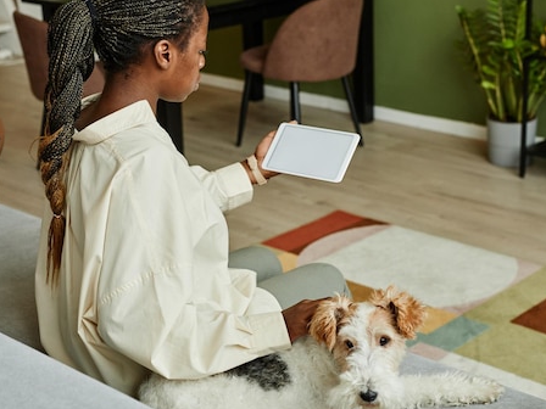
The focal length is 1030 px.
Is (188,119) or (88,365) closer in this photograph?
(88,365)

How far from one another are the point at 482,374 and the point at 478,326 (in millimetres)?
277

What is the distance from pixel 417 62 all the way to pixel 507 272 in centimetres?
191

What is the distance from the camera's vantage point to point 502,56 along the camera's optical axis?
4356 mm

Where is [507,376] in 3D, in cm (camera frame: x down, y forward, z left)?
(45, 268, -61)

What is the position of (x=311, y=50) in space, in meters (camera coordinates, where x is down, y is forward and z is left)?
(-0.69, 4.57, -0.17)

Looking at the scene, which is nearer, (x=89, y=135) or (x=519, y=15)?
(x=89, y=135)

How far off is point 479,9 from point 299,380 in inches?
135

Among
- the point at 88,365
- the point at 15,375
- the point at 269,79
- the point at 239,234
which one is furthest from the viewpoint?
the point at 269,79

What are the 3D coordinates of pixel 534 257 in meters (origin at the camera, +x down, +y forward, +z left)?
(0.18, 3.45, -0.88)

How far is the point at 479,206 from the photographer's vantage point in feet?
13.0

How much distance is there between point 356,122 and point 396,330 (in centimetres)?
335

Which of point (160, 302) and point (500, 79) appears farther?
point (500, 79)

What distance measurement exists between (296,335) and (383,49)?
377 centimetres

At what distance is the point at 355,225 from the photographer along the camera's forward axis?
3.78m

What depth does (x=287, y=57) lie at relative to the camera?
458cm

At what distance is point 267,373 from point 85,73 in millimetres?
527

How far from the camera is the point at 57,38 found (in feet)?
4.95

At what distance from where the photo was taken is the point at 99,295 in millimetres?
1439

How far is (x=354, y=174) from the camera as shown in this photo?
438cm

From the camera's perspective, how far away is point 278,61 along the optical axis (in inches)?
181

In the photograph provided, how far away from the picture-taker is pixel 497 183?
13.8 ft

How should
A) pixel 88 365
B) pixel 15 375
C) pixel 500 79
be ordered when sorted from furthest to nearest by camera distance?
1. pixel 500 79
2. pixel 88 365
3. pixel 15 375
